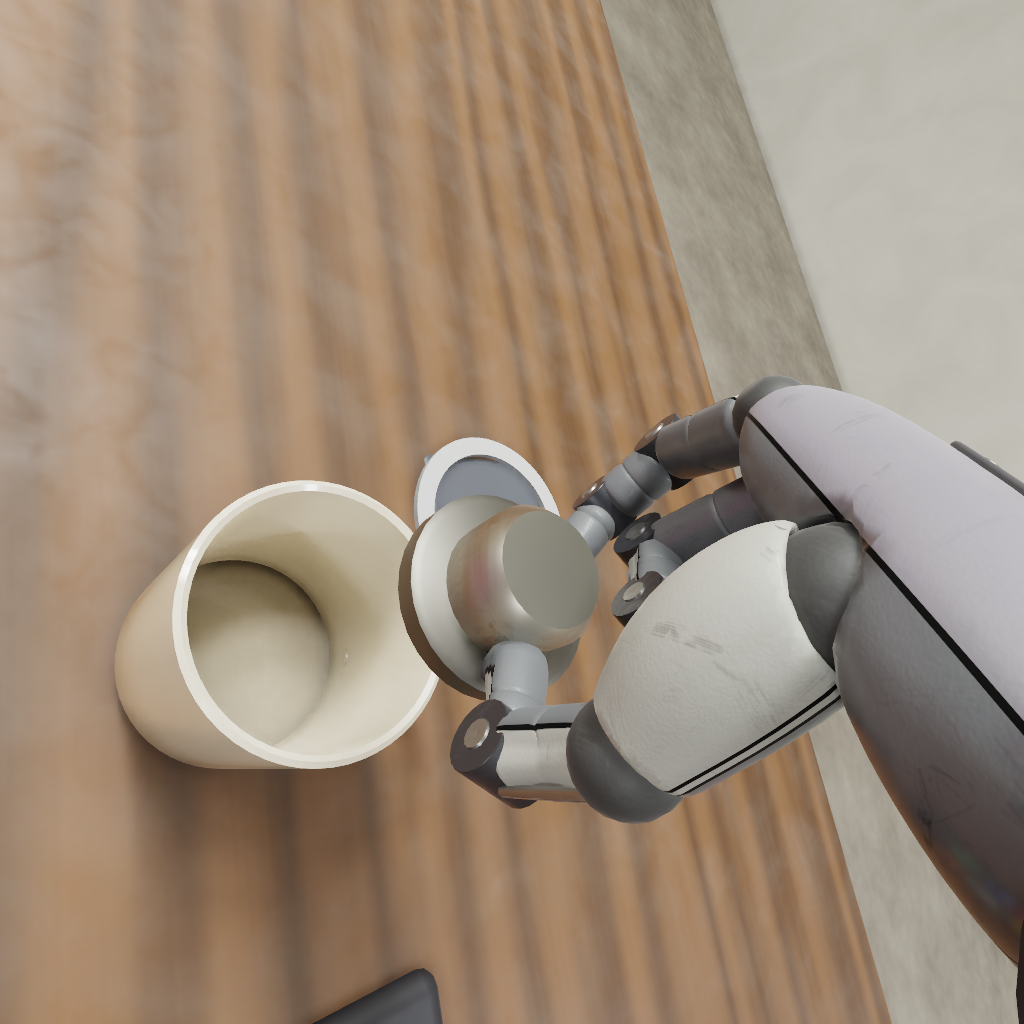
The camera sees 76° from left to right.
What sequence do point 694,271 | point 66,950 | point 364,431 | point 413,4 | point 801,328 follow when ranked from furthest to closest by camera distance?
point 801,328, point 694,271, point 413,4, point 364,431, point 66,950

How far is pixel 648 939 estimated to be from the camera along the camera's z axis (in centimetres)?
40.4

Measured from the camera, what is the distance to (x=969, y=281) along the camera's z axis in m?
2.934

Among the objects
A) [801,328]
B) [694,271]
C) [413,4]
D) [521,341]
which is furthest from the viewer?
[801,328]

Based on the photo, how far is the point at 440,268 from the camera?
1.542 ft

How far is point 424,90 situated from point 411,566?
524mm

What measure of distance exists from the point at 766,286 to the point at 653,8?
1550mm

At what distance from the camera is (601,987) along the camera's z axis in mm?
371

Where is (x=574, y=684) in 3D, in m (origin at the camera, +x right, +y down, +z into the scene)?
(0.041, 0.115, 0.430)

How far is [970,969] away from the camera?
2.312 m

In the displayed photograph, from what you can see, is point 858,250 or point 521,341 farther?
point 858,250

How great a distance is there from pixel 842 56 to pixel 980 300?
1.548 metres

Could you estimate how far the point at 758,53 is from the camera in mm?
3725

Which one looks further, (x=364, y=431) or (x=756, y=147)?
(x=756, y=147)

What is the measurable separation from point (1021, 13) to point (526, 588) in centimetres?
410.5

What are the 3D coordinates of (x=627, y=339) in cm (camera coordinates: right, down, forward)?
(10.9, -16.2, 60.9)

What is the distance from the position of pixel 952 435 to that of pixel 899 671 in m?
3.539

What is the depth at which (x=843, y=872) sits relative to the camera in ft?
1.868

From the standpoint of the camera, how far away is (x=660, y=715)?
0.082 metres

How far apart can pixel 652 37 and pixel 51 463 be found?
3741 millimetres

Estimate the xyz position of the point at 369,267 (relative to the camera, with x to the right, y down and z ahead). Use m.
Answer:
(-0.094, -0.161, 0.425)

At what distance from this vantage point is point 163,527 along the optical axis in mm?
295
